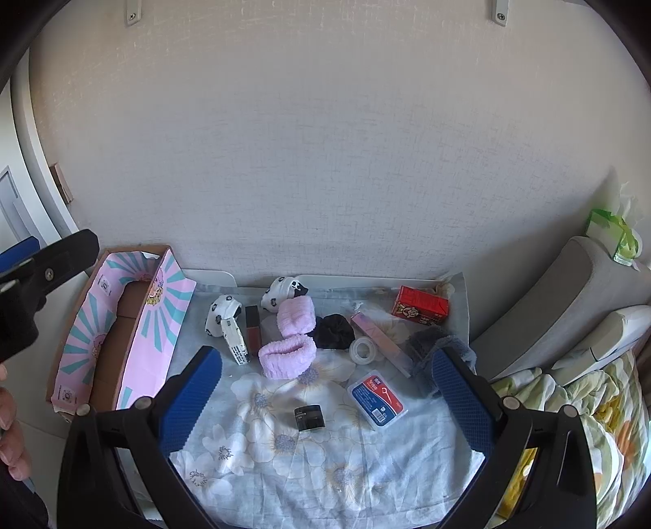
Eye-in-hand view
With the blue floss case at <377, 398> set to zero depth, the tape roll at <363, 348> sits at 7 cm.
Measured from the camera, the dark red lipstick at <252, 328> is 37 cm away.
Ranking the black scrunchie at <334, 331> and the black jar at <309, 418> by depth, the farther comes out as the black scrunchie.
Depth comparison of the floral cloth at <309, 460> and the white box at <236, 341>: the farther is the white box.
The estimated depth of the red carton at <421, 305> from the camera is 38 cm.
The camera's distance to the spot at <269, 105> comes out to 21 cm.
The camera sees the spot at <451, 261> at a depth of 41 cm.
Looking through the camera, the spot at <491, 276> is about 44 cm away.
